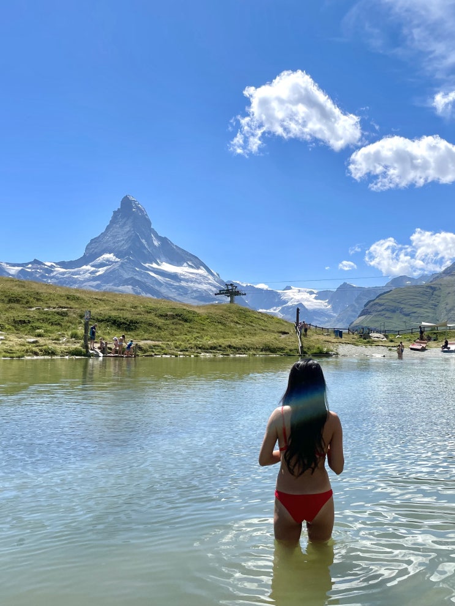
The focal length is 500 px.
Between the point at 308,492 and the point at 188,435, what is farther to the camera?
the point at 188,435

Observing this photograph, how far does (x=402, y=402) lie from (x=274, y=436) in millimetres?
16522

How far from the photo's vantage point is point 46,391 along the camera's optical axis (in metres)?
21.7

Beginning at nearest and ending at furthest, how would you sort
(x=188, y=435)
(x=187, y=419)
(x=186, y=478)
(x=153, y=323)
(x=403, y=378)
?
1. (x=186, y=478)
2. (x=188, y=435)
3. (x=187, y=419)
4. (x=403, y=378)
5. (x=153, y=323)

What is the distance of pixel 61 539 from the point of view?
272 inches

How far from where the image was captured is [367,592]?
5.46 m

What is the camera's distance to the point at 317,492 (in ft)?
19.1

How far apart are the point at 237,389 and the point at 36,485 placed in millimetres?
15890

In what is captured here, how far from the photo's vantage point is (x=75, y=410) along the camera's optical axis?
17.1 meters

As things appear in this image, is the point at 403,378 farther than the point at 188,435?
Yes

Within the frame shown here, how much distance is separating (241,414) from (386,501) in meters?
8.91

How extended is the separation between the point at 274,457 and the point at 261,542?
1643 millimetres

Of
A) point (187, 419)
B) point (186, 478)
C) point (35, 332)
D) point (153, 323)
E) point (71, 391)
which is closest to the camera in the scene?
point (186, 478)

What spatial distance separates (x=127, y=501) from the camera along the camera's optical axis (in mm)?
8453

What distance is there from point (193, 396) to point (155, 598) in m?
16.3

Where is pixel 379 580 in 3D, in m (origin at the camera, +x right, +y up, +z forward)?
(1.76, -3.21, 5.79)

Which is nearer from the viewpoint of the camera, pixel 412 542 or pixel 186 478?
pixel 412 542

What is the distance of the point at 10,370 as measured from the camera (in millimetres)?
30422

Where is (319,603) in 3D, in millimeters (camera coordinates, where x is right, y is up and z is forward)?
(958, -3141, 5219)

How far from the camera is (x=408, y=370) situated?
39.7 meters

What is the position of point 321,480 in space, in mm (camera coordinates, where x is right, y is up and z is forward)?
(1095, -2083, 5852)

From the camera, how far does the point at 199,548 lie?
21.8ft

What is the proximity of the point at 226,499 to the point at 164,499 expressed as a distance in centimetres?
106
